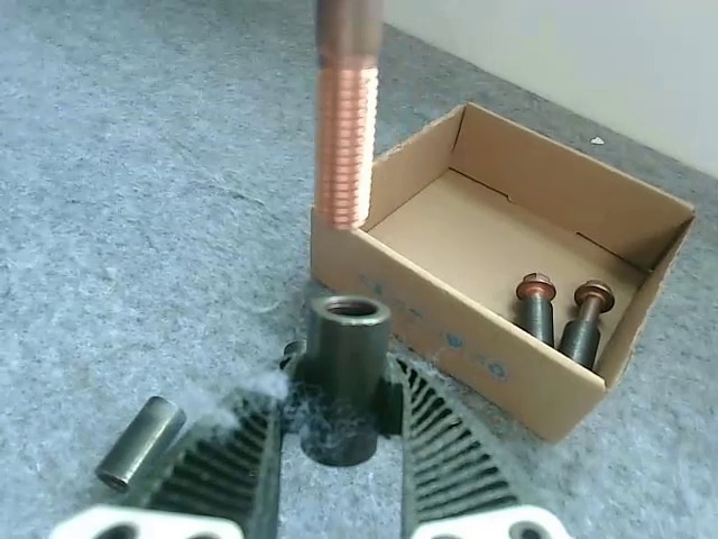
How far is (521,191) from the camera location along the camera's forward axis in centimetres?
34.0

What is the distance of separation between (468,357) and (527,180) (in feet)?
0.495

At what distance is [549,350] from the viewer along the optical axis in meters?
0.205

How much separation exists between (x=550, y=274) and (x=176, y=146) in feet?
0.878

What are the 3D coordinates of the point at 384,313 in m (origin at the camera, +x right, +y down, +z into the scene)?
(0.003, 0.010, 0.109)

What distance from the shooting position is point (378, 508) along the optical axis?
8.03 inches

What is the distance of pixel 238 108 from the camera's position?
0.406 meters

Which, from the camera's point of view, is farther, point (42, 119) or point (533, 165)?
point (42, 119)

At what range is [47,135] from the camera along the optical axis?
0.354 m

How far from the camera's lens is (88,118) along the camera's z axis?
372mm

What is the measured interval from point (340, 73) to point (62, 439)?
0.205 m

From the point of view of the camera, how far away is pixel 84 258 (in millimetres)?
278

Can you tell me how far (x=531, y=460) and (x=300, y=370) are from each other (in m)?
0.155

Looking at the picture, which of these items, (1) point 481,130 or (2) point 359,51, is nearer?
(2) point 359,51

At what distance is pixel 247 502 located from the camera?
0.267 ft

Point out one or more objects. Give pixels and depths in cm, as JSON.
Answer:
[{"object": "spare sleeve", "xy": [140, 444], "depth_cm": 19.7}, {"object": "dark sleeve", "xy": [346, 372], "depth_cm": 10.6}]

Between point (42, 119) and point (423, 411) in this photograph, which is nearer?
point (423, 411)

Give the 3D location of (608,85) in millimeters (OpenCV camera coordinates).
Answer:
(198, -154, 425)
